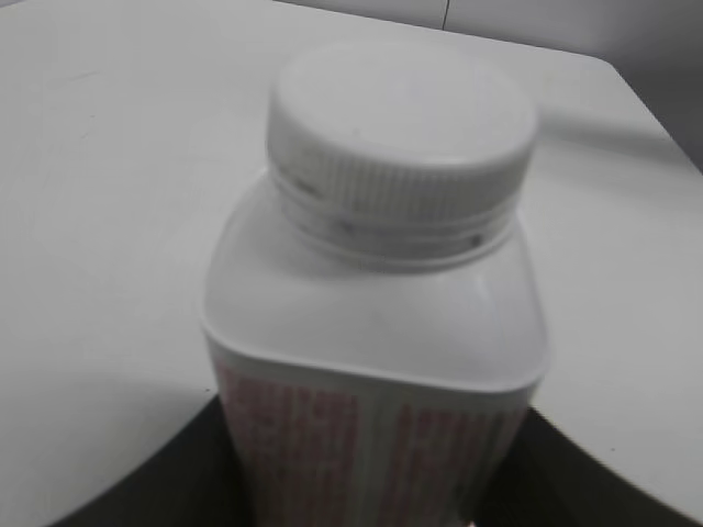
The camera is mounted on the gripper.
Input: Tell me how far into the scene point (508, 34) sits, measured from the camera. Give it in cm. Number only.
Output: 54.4
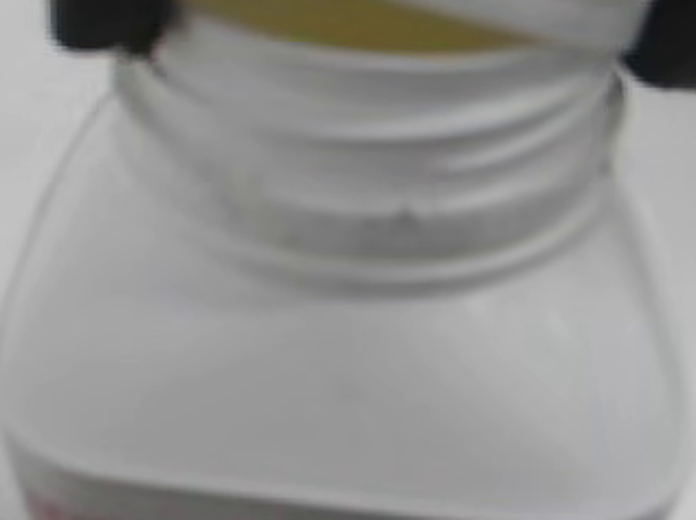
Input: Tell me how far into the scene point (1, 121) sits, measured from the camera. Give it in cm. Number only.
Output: 25.9
